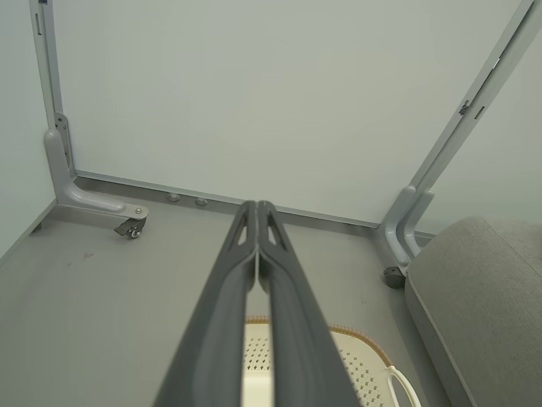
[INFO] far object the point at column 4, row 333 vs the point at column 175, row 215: The point at column 175, row 215
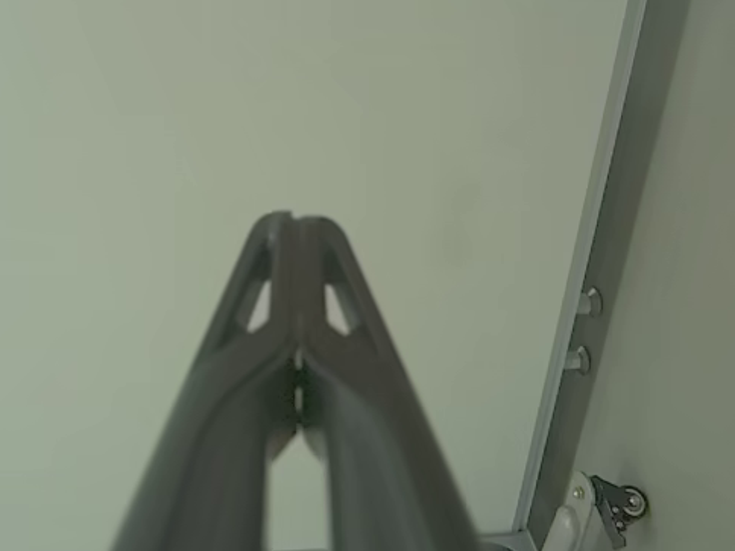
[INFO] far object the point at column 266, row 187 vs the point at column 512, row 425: The point at column 512, row 425
